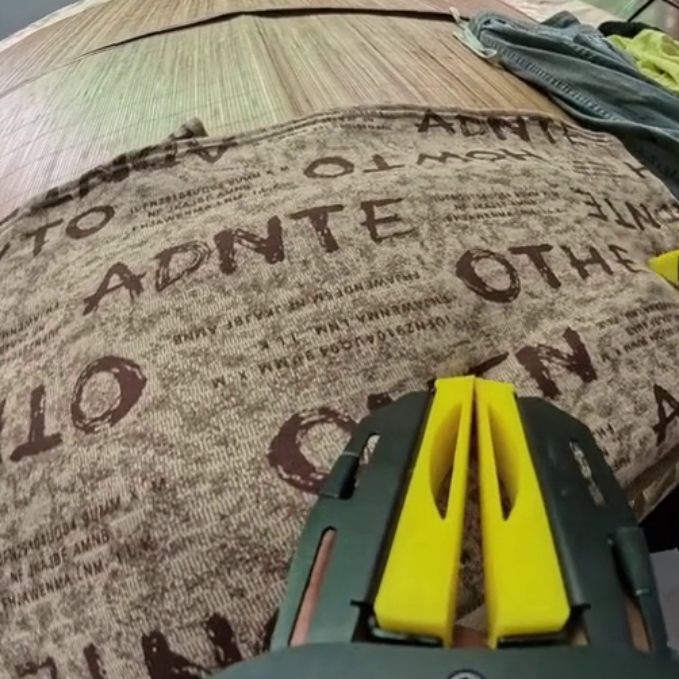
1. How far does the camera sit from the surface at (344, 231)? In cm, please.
~23.9 centimeters
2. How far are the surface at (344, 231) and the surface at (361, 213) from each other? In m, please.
~0.023 meters
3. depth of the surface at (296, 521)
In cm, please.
~14.0 centimeters
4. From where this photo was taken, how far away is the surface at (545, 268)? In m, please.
~0.235 meters
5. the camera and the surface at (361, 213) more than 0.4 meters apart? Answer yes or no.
No
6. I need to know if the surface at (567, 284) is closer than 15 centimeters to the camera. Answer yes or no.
No
